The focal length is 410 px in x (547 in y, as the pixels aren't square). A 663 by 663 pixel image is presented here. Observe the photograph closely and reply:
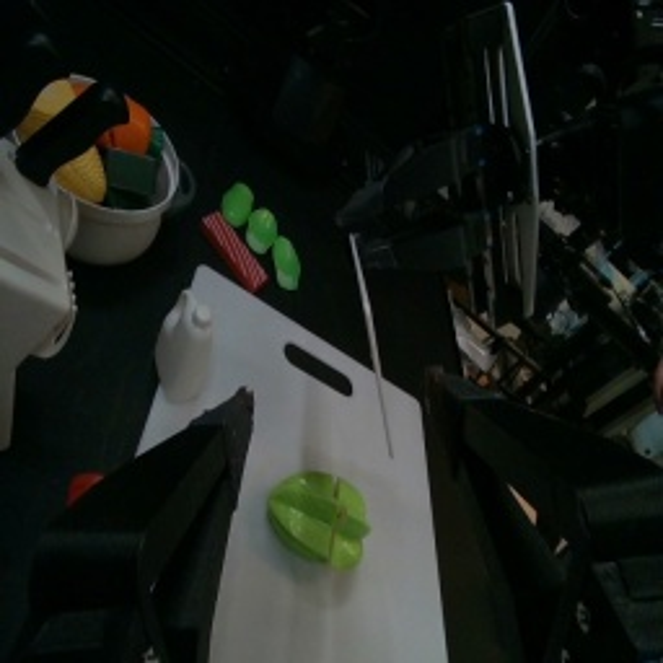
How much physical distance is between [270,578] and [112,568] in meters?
0.238

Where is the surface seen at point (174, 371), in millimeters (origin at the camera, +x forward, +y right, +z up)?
(285, -111, -20)

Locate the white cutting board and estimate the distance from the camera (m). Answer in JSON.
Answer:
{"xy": [273, 415], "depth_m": 0.349}

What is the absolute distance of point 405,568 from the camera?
0.356m

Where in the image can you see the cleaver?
[376,358]

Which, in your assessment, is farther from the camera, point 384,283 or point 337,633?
point 384,283

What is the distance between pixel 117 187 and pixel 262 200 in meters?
0.195

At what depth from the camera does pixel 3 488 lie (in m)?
0.223

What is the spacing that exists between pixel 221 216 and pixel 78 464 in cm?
22.3

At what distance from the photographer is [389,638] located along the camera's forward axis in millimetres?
316

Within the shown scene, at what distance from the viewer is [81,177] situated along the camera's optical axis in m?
0.271

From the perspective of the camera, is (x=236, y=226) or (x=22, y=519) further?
(x=236, y=226)

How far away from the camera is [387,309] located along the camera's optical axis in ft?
1.735

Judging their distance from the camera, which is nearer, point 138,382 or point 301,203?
point 138,382

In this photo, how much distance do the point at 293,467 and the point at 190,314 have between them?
131 millimetres

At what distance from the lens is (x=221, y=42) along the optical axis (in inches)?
22.96

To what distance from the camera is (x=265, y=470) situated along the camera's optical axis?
12.63 inches

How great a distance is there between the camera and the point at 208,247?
39.2 cm

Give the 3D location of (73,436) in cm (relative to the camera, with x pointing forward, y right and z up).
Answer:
(25.4, -16.3, -4.8)
